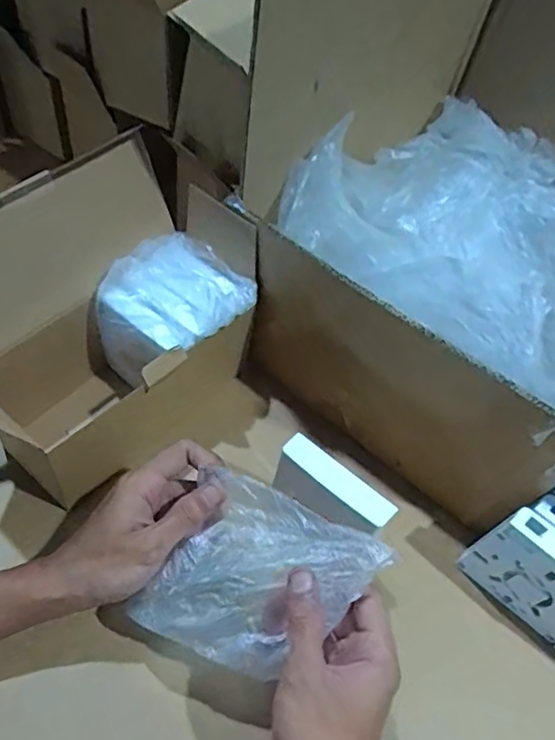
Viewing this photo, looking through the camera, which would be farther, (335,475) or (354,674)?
(335,475)

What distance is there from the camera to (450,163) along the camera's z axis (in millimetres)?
486

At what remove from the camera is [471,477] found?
1.426ft

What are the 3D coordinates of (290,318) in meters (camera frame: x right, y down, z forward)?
(0.007, -0.038, 0.481)

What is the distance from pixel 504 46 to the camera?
57.8 cm

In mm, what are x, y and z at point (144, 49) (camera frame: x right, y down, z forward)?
(-142, -321, 620)

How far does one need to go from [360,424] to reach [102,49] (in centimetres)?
45.7

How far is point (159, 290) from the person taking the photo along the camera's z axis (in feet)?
1.496

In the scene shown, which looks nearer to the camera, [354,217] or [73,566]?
[73,566]

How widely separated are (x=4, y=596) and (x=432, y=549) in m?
0.324

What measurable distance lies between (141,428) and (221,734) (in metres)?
0.265

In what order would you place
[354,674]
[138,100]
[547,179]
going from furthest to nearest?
[138,100] → [547,179] → [354,674]

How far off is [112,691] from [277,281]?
327 millimetres

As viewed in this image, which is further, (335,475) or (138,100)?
(138,100)

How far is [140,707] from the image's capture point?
0.349 m

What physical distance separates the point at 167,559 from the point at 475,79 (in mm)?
524

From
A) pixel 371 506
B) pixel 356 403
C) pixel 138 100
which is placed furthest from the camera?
pixel 138 100

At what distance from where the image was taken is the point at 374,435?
1.593ft

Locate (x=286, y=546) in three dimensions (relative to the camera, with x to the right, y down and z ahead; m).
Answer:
(0.004, 0.113, 0.350)

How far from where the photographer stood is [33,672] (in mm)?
352

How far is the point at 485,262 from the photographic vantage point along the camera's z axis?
486 millimetres

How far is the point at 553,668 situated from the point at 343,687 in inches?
8.23

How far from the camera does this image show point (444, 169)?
1.580 ft
